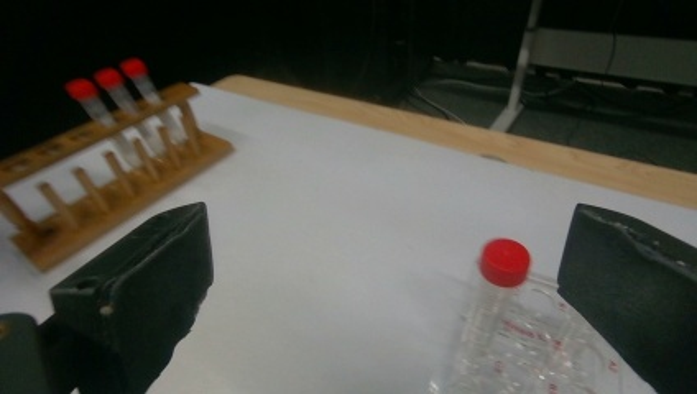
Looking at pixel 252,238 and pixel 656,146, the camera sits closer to pixel 252,238.
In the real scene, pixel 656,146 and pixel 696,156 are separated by 0.12 meters, point to point.
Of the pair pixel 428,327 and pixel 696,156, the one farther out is pixel 696,156.
